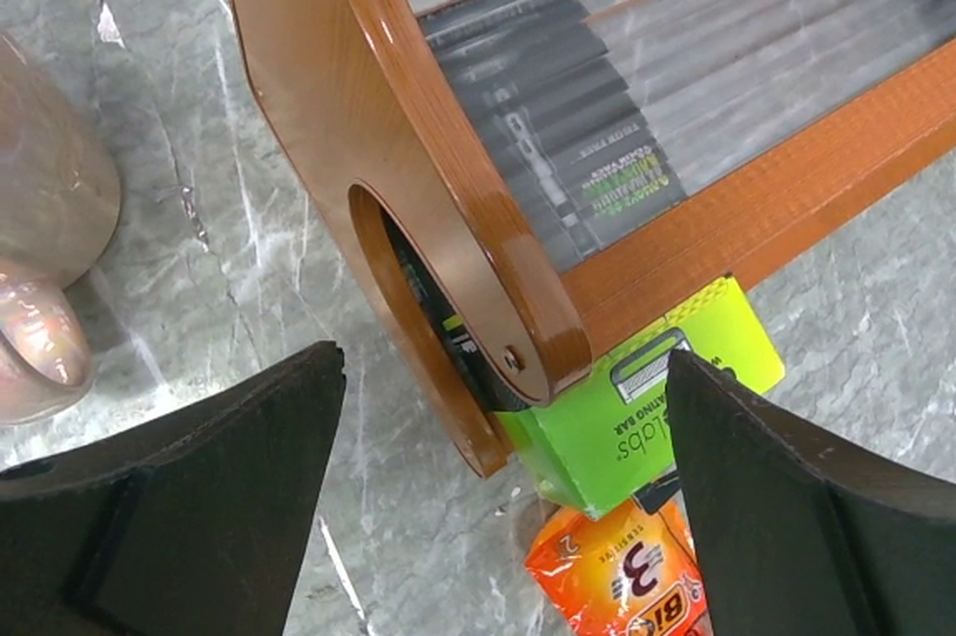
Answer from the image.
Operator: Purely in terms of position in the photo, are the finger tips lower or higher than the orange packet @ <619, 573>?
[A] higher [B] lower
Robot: A
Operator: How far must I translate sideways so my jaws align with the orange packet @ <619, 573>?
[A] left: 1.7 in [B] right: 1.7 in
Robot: B
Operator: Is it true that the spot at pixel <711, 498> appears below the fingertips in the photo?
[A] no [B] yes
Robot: B
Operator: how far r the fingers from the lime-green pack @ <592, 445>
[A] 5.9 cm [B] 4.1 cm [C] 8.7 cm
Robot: C
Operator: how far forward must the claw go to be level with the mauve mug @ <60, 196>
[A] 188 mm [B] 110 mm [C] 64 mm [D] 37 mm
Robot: C
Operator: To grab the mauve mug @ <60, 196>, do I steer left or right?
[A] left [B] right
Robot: A
